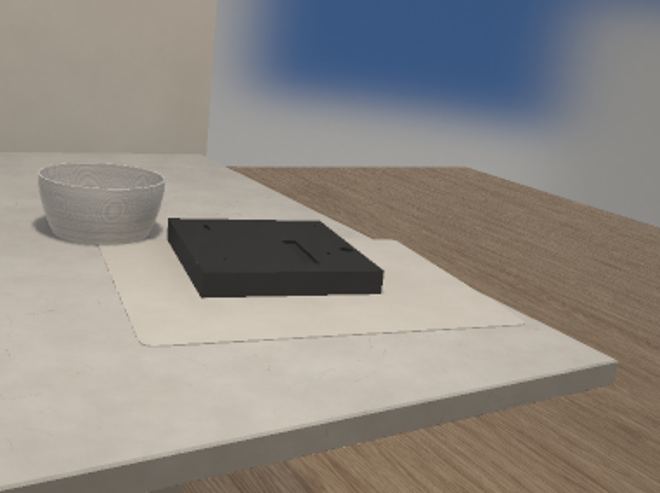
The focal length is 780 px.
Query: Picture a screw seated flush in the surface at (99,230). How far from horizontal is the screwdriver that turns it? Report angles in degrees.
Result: 20°
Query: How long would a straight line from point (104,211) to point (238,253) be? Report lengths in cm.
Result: 17.3 cm
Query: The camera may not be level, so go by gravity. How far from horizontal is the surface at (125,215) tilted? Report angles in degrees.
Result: 77°
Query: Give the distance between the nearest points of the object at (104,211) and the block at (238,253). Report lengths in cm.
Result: 1.4 cm
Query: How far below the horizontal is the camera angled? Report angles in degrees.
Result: 16°
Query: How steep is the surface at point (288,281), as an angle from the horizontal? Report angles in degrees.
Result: 88°
